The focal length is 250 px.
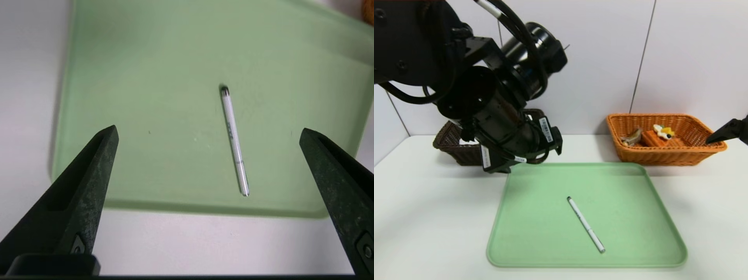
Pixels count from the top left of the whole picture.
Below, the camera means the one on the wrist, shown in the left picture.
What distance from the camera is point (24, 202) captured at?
0.827 ft

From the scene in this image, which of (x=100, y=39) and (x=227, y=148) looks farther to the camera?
(x=227, y=148)

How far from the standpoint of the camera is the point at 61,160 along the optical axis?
0.25 metres

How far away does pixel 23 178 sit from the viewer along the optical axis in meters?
0.25

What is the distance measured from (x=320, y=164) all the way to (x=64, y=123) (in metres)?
0.23

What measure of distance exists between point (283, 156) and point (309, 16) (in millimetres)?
176

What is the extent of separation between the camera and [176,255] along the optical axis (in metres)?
0.32

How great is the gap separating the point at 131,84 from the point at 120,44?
3.9cm

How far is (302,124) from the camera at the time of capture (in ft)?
1.09

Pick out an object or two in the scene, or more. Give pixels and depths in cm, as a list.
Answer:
- tray [104,58]: 24.7 cm
- pen [234,141]: 30.2 cm

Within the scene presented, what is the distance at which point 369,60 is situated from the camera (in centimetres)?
34.4

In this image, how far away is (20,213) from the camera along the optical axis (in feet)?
0.83

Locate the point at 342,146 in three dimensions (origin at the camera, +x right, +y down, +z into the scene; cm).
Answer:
(22.5, 0.9, 36.0)

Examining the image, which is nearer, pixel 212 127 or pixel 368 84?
pixel 212 127

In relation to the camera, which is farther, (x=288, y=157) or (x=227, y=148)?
(x=288, y=157)

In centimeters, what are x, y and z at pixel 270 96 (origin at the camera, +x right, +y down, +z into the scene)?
(10.3, -5.3, 30.8)

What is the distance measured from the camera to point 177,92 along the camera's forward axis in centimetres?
27.4

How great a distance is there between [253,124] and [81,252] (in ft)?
0.86
